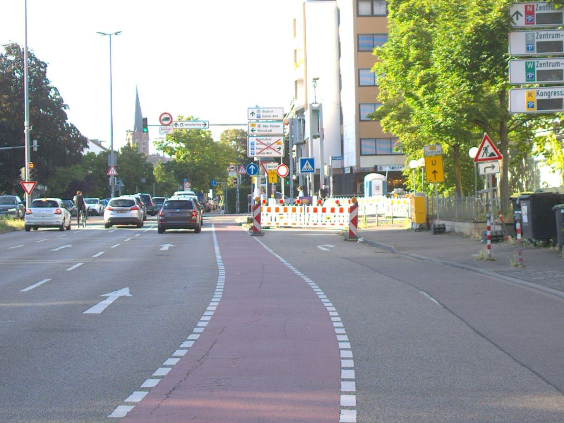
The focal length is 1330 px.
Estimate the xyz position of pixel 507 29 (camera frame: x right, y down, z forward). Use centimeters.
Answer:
(449, -360, 2636)

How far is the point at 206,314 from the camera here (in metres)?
16.6

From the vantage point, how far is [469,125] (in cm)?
4100

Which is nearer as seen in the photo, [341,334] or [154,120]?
[341,334]

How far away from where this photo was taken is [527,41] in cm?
2657

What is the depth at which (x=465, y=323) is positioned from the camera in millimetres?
15630

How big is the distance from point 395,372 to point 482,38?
17.0m

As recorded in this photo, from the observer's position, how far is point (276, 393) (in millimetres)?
10253

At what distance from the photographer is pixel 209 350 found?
42.3ft

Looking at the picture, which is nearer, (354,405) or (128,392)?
(354,405)

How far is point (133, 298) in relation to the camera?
19252mm

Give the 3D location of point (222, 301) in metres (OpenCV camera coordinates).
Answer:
(-0.83, 1.25, 18.52)

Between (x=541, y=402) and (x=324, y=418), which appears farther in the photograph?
(x=541, y=402)

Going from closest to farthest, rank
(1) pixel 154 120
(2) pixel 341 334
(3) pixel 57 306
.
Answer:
(2) pixel 341 334 → (3) pixel 57 306 → (1) pixel 154 120

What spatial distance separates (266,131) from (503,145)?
35.3 meters

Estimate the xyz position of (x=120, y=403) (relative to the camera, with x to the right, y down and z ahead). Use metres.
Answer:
(-1.17, 1.39, 9.69)

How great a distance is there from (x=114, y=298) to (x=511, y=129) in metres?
25.3

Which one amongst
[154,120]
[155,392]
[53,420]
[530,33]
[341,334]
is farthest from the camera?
[154,120]

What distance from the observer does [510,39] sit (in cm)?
2757

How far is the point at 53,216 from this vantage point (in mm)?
59075

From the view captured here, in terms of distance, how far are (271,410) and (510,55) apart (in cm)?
1908

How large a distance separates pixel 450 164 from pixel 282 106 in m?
27.4

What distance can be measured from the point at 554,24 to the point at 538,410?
59.5ft
